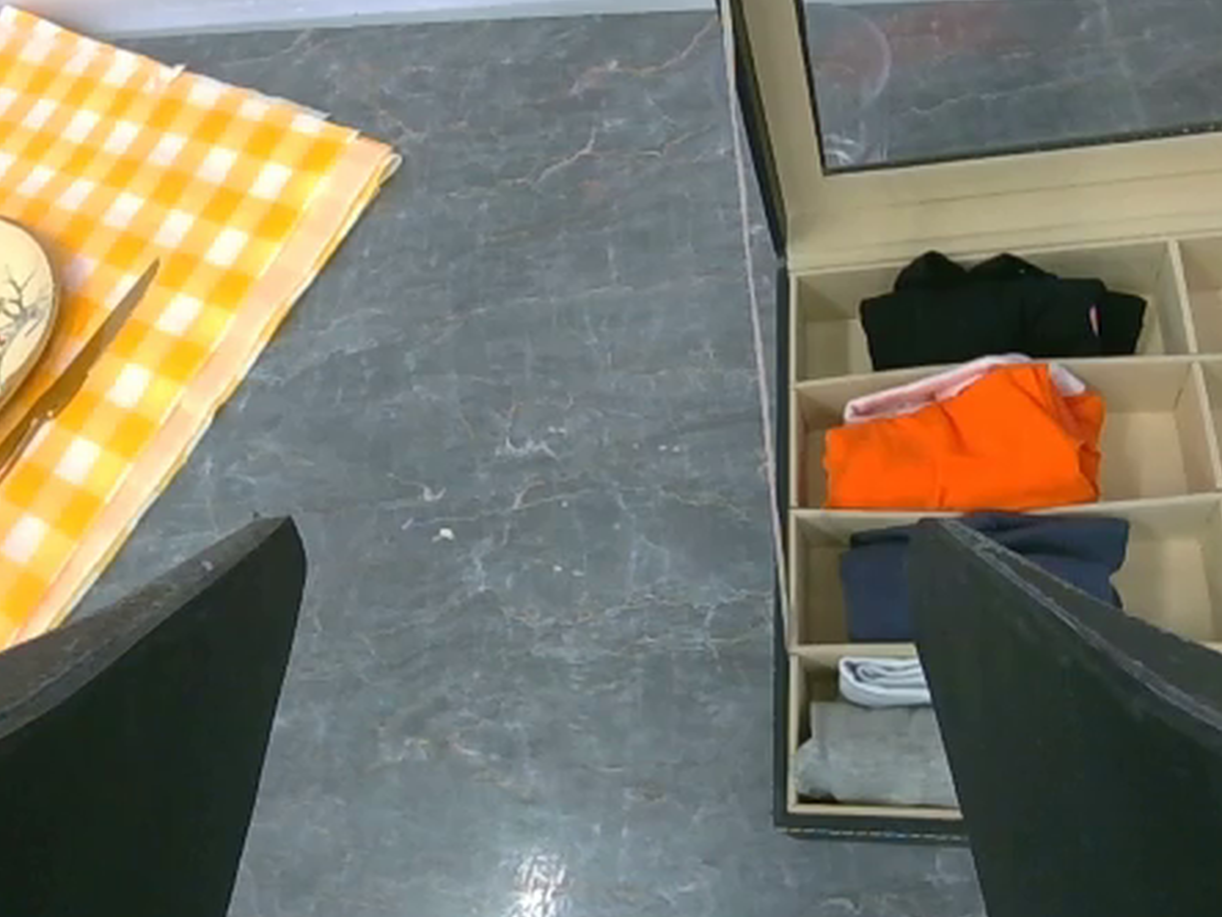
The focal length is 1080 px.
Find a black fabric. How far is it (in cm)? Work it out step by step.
Position in the image: (942, 315)
Opposite edges: (863, 315), (1135, 297)
Apparent span = √((1135 - 863)² + (315 - 297)²) = 273 px
Real span ≈ 11.4 cm
Distance = focal length · real span / apparent span = 1080 · 11.4 / 273 = 45.1 cm
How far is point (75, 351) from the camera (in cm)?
67.3
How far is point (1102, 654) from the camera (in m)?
0.093
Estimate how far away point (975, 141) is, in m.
0.559
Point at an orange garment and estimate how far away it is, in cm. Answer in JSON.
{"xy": [1011, 441], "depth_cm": 41.8}
